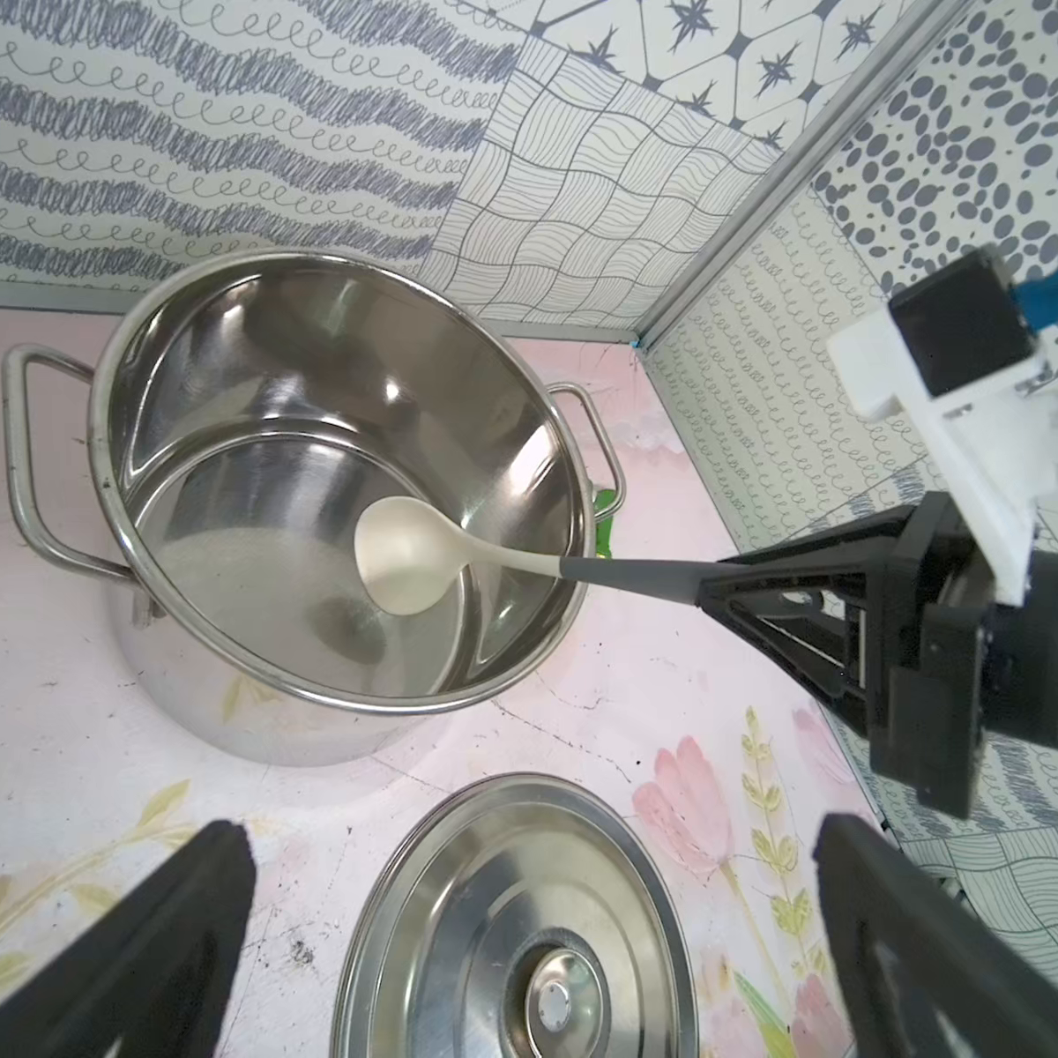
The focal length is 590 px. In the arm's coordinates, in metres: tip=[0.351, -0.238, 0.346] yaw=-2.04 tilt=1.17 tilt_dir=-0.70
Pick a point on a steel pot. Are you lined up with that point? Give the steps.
Steel pot: pixel (248, 368)
Going straight down, the gripper lands at: (247, 948)
Error right in the picture ~ -0.092 m
Error up in the picture ~ 0.294 m
Picture right, in the arm's axes = (cos(yaw), sin(yaw)) = (cos(-2.04), sin(-2.04)) = (-0.452, -0.892)
Picture up, in the arm's axes = (-sin(yaw), cos(yaw)) = (0.892, -0.452)
Move = error right * picture right + error up * picture up = -0.092 * (-0.452, -0.892) + 0.294 * (0.892, -0.452) = (0.304, -0.051) m
Target = tip + move = (0.351, -0.238) + (0.304, -0.051) = (0.655, -0.289) m
Distance to move = sqrt(0.304**2 + (-0.051)**2) = 0.308 m
Lined up (within 0.02 m)? 0.308 >= 0.02, so no
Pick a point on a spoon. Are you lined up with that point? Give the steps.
Spoon: pixel (406, 554)
Going straight down, the gripper lands at: (247, 948)
Error right in the picture ~ 0.036 m
Error up in the picture ~ 0.204 m
Picture right, in the arm's axes = (cos(yaw), sin(yaw)) = (cos(-2.04), sin(-2.04)) = (-0.452, -0.892)
Picture up, in the arm's axes = (-sin(yaw), cos(yaw)) = (0.892, -0.452)
Move = error right * picture right + error up * picture up = 0.036 * (-0.452, -0.892) + 0.204 * (0.892, -0.452) = (0.166, -0.124) m
Target = tip + move = (0.351, -0.238) + (0.166, -0.124) = (0.517, -0.362) m
Distance to move = sqrt(0.166**2 + (-0.124)**2) = 0.207 m
Lined up (within 0.02 m)? 0.207 >= 0.02, so no
